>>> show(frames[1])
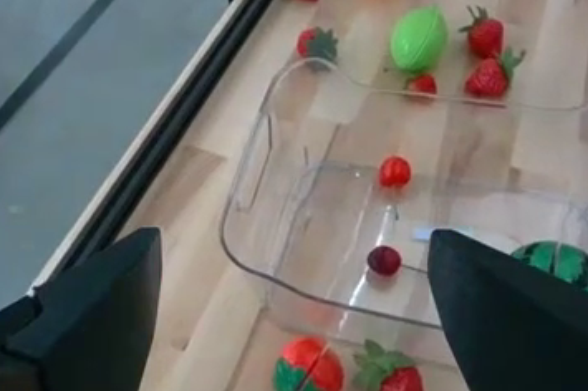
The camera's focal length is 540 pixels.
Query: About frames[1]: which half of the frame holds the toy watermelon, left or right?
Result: right
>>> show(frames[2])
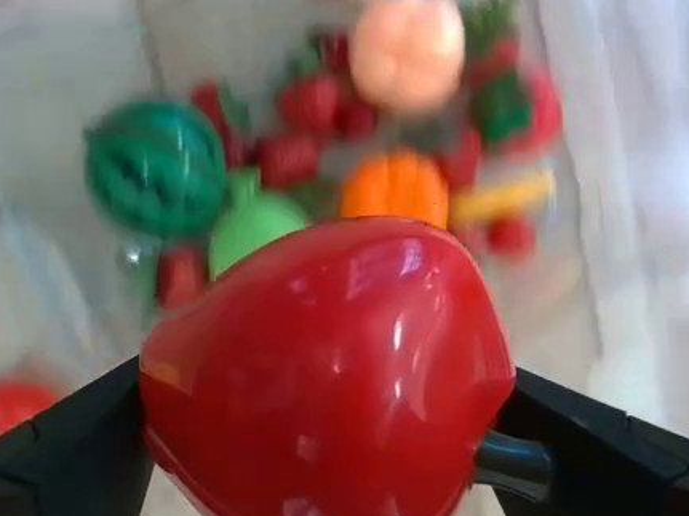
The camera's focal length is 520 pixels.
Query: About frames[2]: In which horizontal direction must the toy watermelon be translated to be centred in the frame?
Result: right
